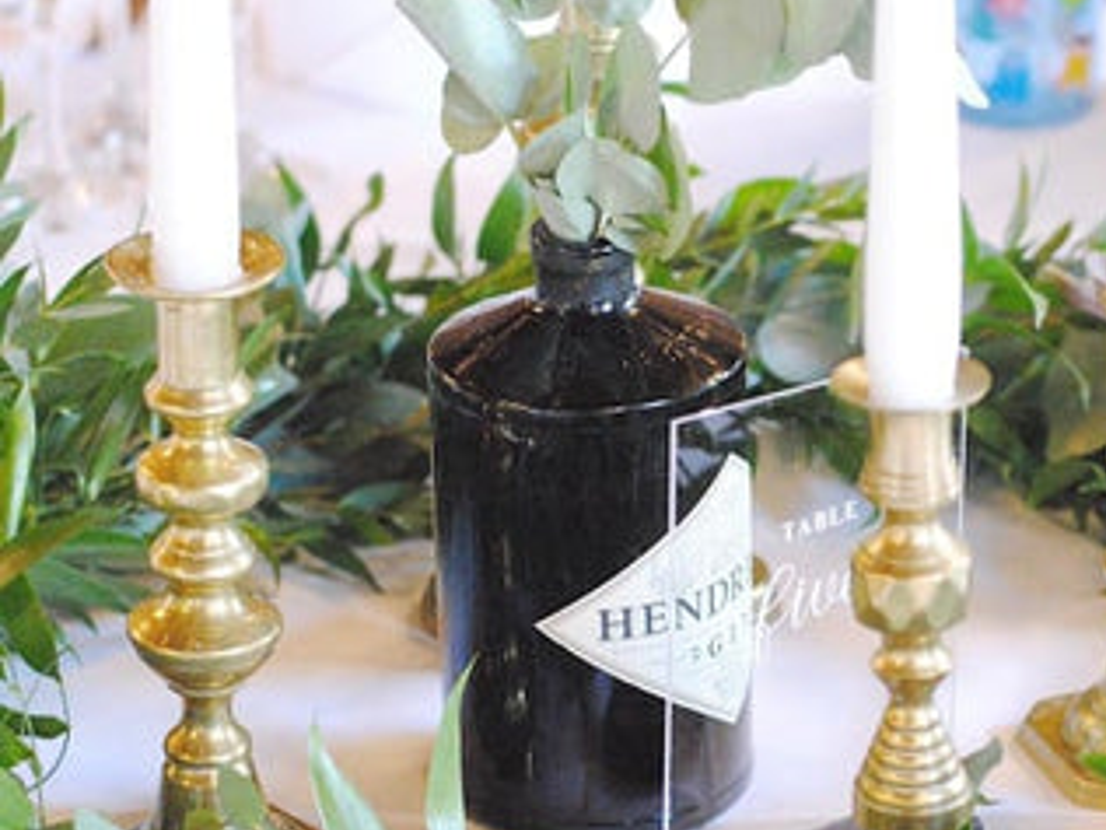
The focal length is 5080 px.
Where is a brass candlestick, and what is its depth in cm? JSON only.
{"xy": [911, 677], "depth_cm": 130.2}
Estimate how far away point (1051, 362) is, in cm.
168.8
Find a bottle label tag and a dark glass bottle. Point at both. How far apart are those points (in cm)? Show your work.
Bottle label tag: pixel (680, 607), depth ~ 145.3 cm
Dark glass bottle: pixel (561, 537), depth ~ 148.5 cm
Offset across the image ~ 4.0 cm
Depth offset = 148.5 - 145.3 = 3.2 cm
Total distance = sqrt(offset across the image**2 + depth offset**2) = sqrt(4.0**2 + 3.2**2) = 5.1 cm
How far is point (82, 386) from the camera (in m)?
1.61
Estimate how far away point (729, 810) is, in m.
1.55
